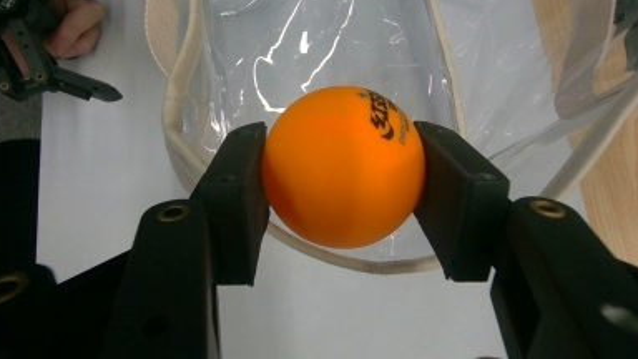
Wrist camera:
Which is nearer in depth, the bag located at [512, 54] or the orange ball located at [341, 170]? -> orange ball
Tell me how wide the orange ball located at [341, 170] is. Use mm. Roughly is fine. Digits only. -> 41
